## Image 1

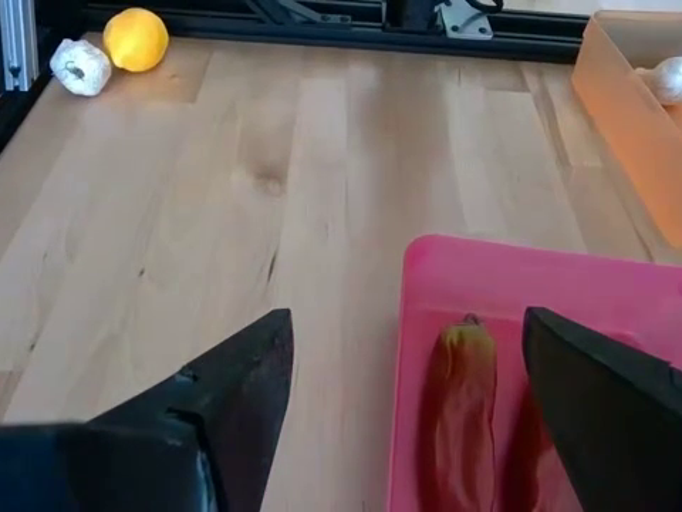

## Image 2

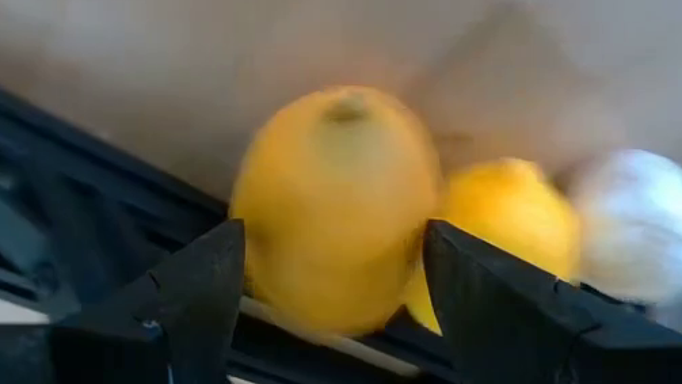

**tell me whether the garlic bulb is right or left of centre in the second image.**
right

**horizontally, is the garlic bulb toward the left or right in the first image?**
left

